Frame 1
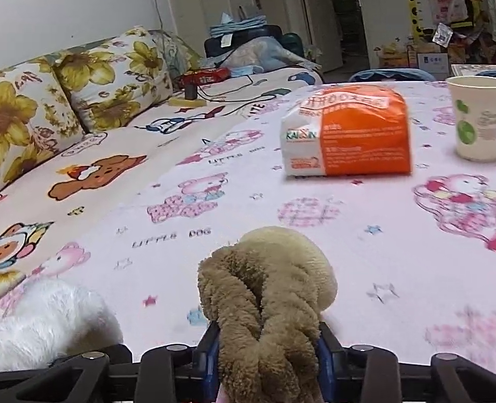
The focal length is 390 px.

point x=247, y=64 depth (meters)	1.68
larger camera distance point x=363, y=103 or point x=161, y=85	point x=161, y=85
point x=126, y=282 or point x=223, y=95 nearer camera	point x=126, y=282
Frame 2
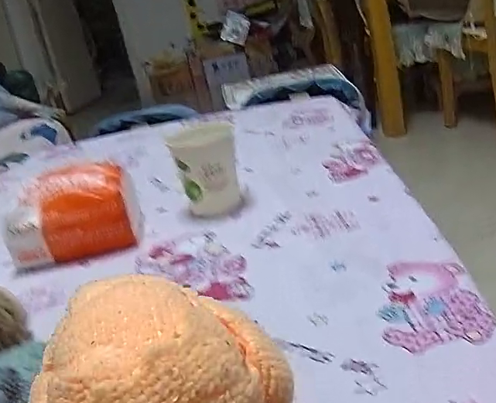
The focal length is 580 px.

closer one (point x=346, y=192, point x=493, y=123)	point x=346, y=192
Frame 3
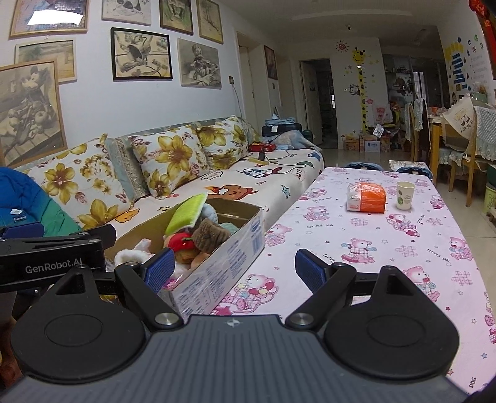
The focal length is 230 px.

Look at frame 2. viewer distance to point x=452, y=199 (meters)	1.54
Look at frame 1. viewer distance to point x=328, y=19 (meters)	3.85
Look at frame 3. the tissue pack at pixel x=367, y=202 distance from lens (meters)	0.54
